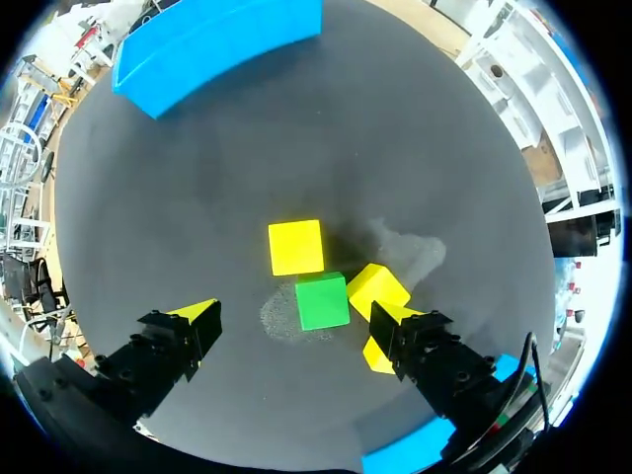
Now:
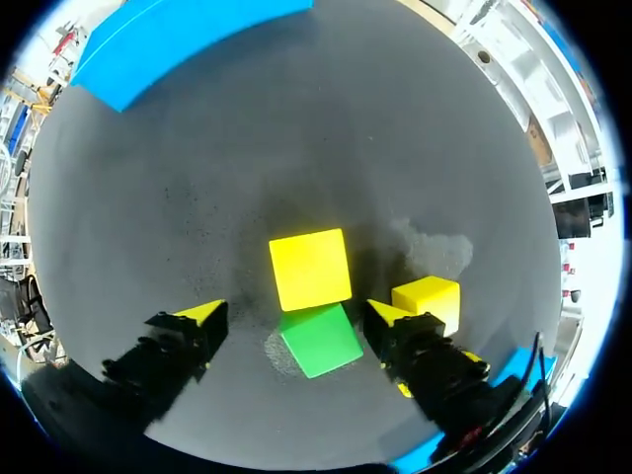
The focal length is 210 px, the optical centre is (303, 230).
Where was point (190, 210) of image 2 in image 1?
[208, 201]
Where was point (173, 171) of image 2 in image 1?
[197, 170]
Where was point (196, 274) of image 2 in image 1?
[208, 251]
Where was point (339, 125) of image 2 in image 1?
[330, 141]
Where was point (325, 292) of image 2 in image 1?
[302, 265]
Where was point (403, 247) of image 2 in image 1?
[375, 241]
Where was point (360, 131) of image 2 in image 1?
[347, 146]
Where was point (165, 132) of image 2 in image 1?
[191, 138]
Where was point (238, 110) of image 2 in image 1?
[251, 125]
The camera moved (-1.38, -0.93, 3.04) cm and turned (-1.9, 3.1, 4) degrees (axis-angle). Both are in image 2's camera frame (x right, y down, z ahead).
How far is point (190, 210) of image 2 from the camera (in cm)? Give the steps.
In image 1: (208, 201)
Lens distortion: too large to triangulate
Depth by eye ~ 10.8 cm
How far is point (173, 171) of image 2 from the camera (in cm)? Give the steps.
In image 1: (197, 170)
Lens distortion: too large to triangulate
Depth by eye ~ 10.8 cm
